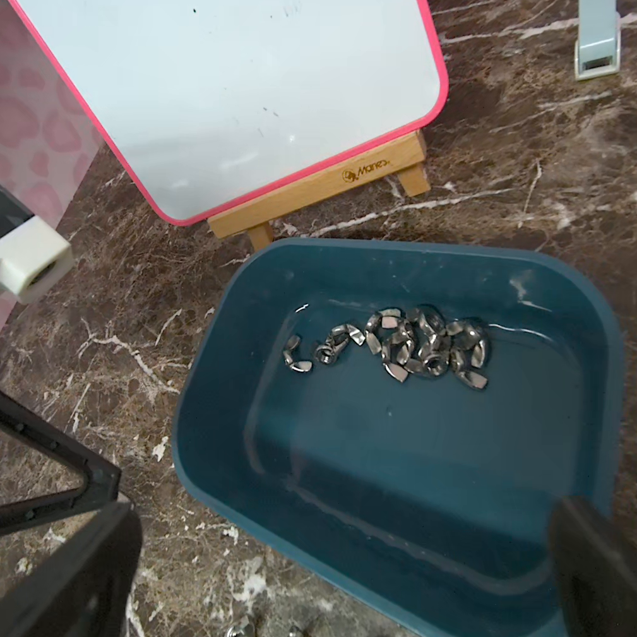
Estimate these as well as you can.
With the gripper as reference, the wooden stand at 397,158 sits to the right.
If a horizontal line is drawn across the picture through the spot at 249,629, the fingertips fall above it.
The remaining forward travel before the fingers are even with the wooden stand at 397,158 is 25 cm.
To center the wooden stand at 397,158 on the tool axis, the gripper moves 4 cm right and 3 cm up.
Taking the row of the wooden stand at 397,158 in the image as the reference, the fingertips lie below it.
